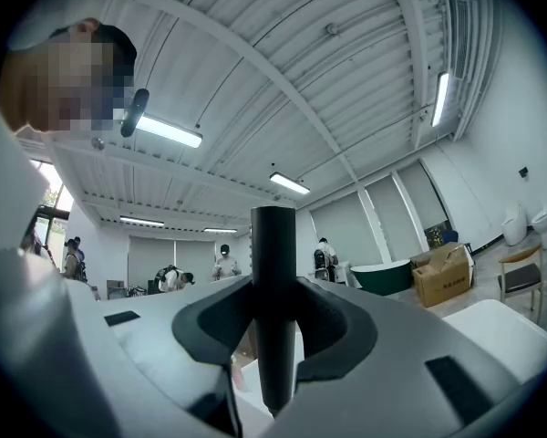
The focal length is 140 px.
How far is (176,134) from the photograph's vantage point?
45.82 inches

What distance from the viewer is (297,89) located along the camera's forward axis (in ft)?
3.93

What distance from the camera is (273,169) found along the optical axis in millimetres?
2584

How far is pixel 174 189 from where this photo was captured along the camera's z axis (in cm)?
258.9

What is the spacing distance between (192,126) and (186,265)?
5.16 m

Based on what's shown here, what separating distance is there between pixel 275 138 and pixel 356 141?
1.52 m

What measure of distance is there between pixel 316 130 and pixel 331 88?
0.65 m

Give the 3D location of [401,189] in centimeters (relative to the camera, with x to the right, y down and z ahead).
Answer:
(307.1, -68.2, 252.7)

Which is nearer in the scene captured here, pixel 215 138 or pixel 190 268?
pixel 215 138

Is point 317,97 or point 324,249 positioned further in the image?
point 324,249

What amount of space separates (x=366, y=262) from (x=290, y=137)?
3.30 m

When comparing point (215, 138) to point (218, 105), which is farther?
point (215, 138)

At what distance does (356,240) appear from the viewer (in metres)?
3.24

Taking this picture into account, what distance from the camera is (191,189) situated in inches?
107.49

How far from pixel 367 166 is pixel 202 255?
21.443 ft

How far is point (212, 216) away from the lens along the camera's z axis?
426.0 centimetres

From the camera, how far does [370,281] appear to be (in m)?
2.27

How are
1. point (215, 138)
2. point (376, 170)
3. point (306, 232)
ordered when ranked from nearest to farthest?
point (215, 138)
point (376, 170)
point (306, 232)

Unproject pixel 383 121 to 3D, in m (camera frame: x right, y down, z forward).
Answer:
(1.849, -1.619, 1.618)

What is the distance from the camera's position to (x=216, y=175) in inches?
96.45

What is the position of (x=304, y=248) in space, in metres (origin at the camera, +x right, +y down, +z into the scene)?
(0.956, 0.909, 4.094)

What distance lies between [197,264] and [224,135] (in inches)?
205.00

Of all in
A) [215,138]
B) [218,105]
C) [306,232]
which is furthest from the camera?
[306,232]
